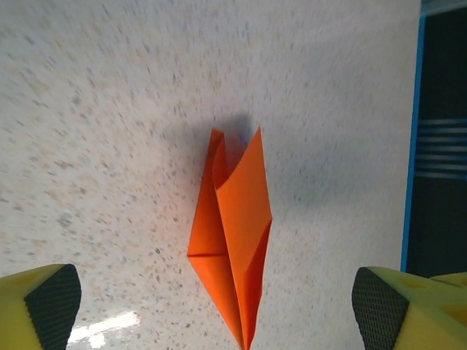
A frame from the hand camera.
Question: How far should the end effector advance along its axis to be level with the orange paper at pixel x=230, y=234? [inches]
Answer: 4.6

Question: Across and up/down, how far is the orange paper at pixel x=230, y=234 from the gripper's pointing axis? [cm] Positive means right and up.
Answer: (1.1, -8.0)

